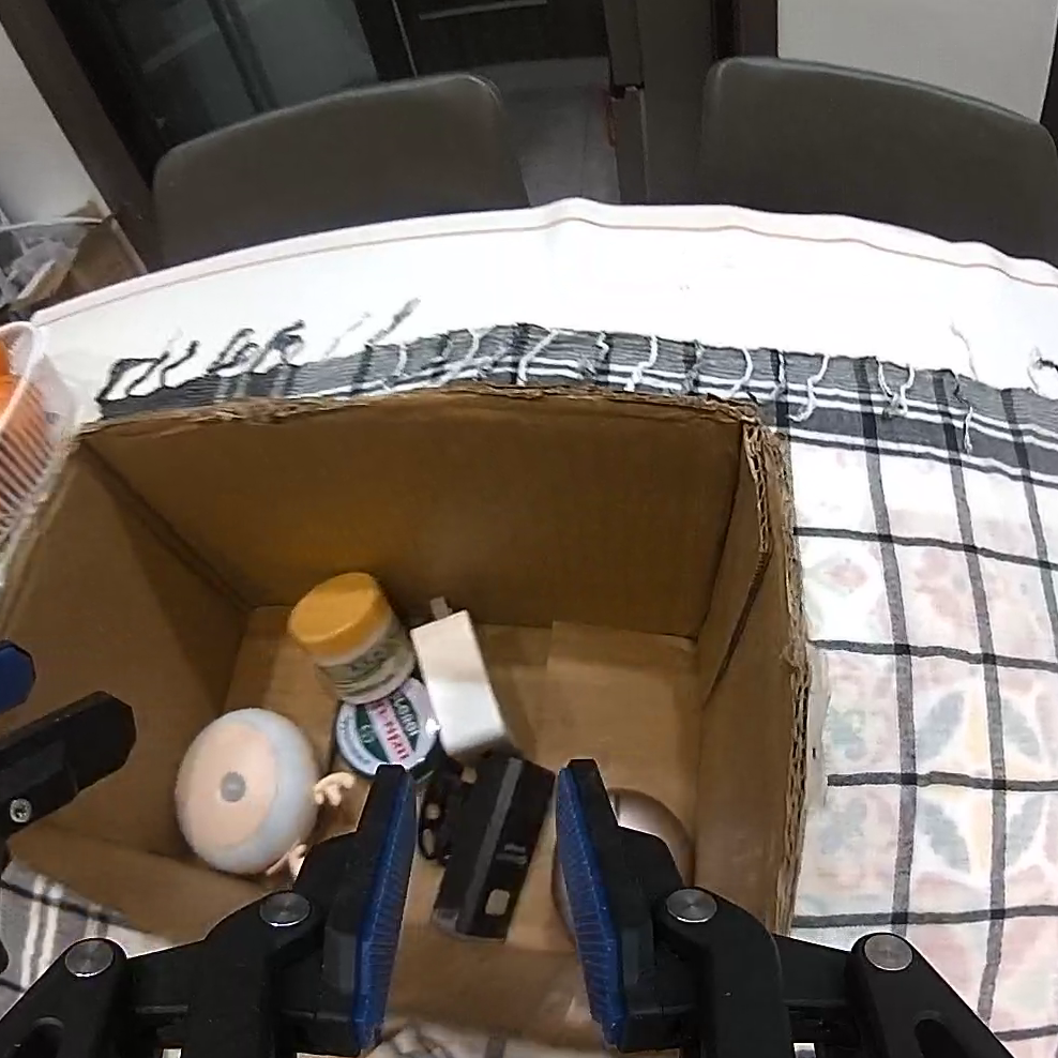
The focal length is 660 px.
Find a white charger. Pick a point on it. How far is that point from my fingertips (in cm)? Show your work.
Where the fingertips would meet: at (487, 795), depth ≈ 12.9 cm
White charger: at (459, 682), depth ≈ 24.1 cm
Forward = object depth - fingertip depth = 24.1 - 12.9 = 11.2 cm
Right of the fingertips ≈ -0.9 cm
Down from the fingertips ≈ -1.1 cm
Straight-line distance = √(forward² + right² + down²) = √(11.2² + (-0.9)² + (-1.1)²) = 11.3 cm
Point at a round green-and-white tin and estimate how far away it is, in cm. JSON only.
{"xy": [382, 734], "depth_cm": 26.6}
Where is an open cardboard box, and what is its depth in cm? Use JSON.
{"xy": [431, 477], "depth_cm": 20.0}
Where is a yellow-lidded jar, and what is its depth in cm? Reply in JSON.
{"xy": [358, 634], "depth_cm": 24.8}
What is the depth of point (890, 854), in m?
0.223
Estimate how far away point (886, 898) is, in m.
0.215
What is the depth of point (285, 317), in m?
0.455
